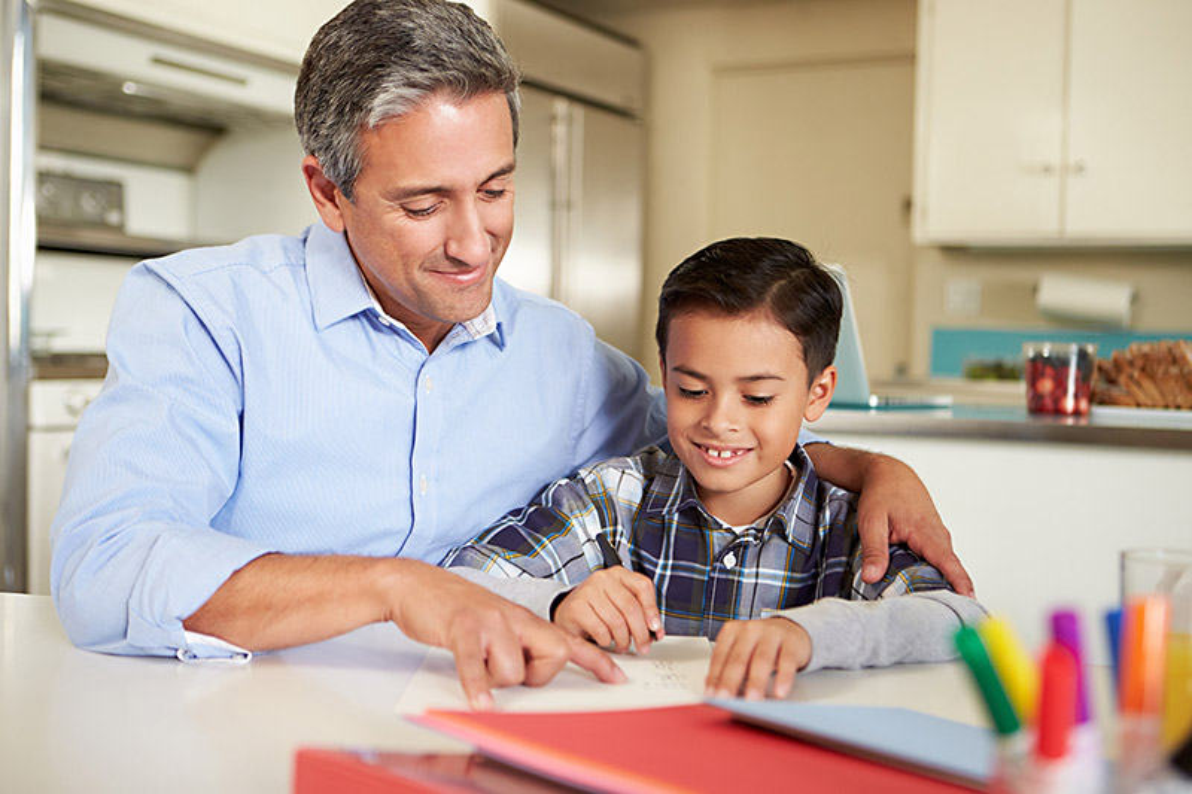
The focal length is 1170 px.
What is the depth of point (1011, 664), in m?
0.360
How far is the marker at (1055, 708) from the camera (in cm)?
34.4
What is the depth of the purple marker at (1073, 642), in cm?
35.9
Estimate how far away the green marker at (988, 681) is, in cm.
35.7
